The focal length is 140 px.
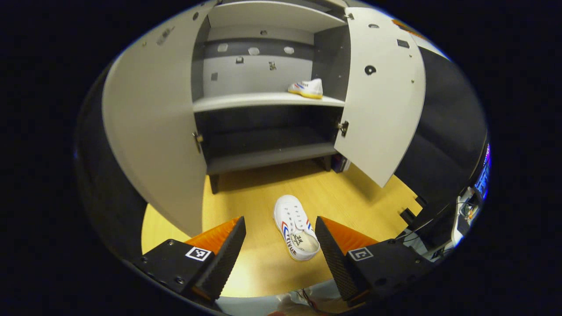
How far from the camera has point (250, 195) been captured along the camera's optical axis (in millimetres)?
458

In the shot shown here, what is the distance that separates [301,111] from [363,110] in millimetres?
347

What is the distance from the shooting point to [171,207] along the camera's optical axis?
0.489ft

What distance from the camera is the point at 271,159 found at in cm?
43.4

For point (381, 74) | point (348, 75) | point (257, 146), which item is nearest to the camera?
point (381, 74)

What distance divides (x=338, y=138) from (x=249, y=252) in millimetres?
501

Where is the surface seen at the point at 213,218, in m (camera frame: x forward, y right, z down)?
(0.364, -0.209, 0.204)

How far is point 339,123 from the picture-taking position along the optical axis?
43.9 cm

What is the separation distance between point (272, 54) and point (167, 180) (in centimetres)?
56.1

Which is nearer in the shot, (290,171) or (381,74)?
(381,74)

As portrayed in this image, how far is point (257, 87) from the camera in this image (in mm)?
464

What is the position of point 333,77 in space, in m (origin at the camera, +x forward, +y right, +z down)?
(0.391, 0.186, -0.338)

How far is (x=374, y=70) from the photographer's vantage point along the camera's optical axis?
0.779ft

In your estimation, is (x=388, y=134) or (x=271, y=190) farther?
(x=271, y=190)

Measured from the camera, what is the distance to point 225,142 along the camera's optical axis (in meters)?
0.506

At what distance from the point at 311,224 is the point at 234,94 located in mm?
555

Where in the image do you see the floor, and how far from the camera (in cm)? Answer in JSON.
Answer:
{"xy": [351, 197], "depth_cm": 45.8}

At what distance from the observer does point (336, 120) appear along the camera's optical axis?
1.562 feet
